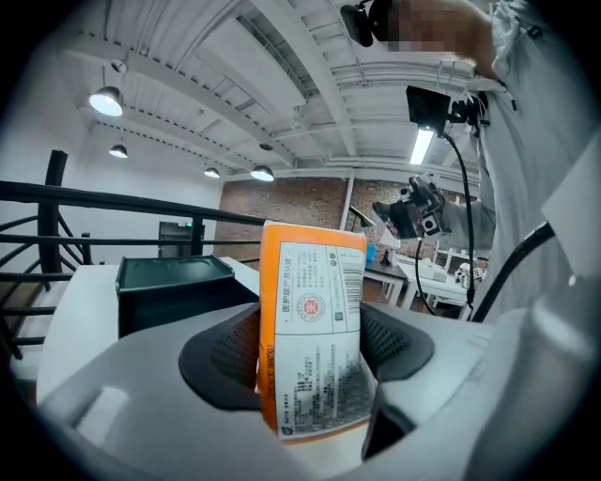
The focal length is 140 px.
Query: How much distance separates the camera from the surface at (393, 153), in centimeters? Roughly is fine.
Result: 263 cm
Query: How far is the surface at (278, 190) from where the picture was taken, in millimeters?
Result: 4423 mm
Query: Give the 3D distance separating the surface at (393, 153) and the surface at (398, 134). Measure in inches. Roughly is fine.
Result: 27 in
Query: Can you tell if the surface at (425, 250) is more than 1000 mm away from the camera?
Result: yes
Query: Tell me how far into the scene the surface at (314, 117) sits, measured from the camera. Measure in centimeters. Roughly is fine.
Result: 220 cm
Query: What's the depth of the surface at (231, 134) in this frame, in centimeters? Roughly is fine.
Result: 296 cm
